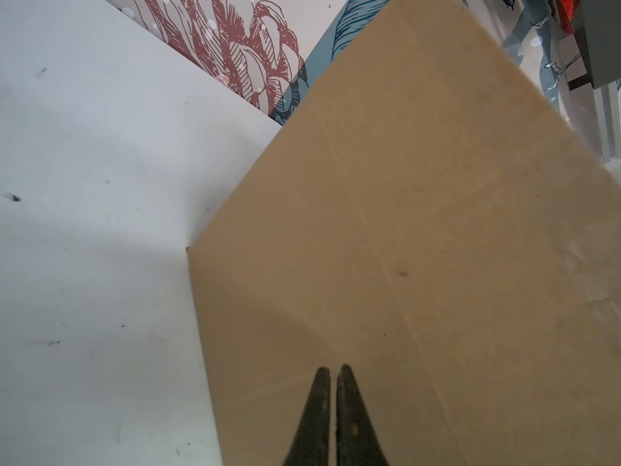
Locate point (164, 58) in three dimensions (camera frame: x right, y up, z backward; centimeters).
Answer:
(-17.2, 19.4, -32.4)

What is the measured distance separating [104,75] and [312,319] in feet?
0.96

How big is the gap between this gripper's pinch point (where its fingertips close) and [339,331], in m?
0.02

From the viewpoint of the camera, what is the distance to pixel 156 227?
0.22m

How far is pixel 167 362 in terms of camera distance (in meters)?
0.18

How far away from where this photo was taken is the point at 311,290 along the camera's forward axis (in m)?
0.13

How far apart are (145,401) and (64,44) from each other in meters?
0.29

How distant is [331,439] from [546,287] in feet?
0.27

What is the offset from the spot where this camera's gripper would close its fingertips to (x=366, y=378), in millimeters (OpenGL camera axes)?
(14, -4, -7)

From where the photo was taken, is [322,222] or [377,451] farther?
[322,222]

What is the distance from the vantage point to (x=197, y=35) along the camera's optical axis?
372 millimetres

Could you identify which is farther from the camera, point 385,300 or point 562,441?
point 385,300

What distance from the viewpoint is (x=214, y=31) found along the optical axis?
1.214ft

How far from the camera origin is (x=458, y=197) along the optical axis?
85mm

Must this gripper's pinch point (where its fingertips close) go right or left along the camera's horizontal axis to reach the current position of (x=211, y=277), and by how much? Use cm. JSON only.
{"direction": "left", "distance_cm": 7.7}

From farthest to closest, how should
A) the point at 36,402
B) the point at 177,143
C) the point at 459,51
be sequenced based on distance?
the point at 177,143, the point at 36,402, the point at 459,51

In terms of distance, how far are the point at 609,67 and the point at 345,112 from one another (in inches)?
15.18

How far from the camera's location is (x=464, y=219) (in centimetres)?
8.3

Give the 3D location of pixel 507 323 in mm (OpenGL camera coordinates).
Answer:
(59, -25, -74)

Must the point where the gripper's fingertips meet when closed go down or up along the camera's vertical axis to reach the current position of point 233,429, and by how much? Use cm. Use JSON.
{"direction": "down", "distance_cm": 6.5}

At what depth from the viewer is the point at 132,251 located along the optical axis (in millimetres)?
203

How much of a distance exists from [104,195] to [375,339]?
0.715 feet

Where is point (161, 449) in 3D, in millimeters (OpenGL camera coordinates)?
(-85, -117, -162)

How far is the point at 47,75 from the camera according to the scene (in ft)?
0.74

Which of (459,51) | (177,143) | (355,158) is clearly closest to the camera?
(459,51)

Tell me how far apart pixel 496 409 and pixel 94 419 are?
192 mm
